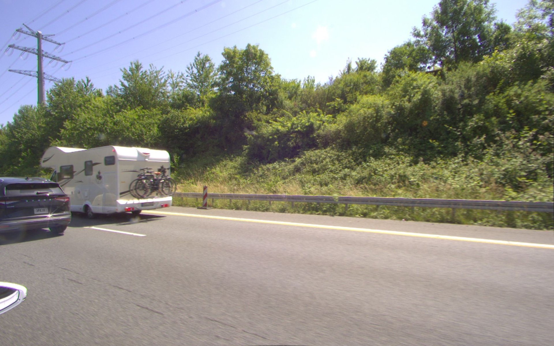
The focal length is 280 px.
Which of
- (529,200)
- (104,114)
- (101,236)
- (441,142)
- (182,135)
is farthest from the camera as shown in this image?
(104,114)

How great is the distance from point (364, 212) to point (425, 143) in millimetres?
6793

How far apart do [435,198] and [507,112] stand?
677 centimetres

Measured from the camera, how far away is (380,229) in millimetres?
8716

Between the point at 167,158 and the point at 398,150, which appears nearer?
the point at 167,158

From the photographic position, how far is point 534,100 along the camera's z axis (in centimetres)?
1294

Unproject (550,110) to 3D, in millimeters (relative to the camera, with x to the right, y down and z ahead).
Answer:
(12443, -2951, 12888)

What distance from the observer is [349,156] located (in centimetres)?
1688

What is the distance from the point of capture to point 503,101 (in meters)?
13.8

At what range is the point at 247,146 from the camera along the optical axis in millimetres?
21380

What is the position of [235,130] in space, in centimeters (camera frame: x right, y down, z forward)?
(-382, -423, 2585)

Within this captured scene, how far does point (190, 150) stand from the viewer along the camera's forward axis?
93.3 ft

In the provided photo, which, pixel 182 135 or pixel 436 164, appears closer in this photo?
pixel 436 164

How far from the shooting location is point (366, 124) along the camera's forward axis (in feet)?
57.4

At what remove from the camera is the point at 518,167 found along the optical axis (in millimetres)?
11162

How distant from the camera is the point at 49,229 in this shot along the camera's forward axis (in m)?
8.76

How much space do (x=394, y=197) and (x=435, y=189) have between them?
1735 mm

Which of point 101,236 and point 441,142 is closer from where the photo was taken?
point 101,236

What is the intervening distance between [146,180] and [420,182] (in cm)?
1138

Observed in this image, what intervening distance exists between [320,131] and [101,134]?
2107 cm

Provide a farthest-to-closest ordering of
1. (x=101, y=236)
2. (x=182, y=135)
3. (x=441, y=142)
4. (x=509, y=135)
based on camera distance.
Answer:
(x=182, y=135), (x=441, y=142), (x=509, y=135), (x=101, y=236)

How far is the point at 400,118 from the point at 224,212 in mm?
11887

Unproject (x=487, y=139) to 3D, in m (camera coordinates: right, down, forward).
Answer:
(10.41, -1.86, 14.06)
